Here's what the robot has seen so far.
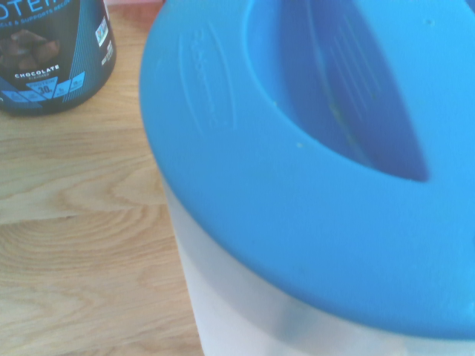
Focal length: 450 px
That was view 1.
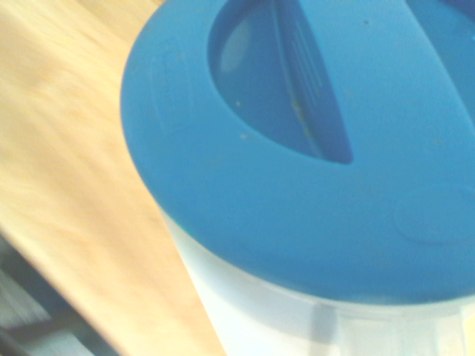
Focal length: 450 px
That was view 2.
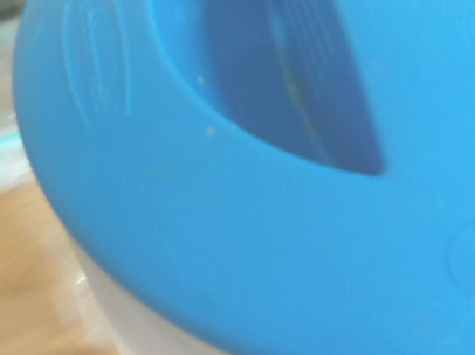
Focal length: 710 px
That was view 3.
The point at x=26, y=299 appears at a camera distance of 46.1 cm.
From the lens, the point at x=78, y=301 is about 46.6 cm away.
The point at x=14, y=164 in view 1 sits 35.3 cm from the camera.
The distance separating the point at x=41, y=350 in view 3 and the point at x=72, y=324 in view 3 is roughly 2.5 cm.
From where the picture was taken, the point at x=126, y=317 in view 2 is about 40.5 cm away.
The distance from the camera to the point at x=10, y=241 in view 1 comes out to 32.0 cm.
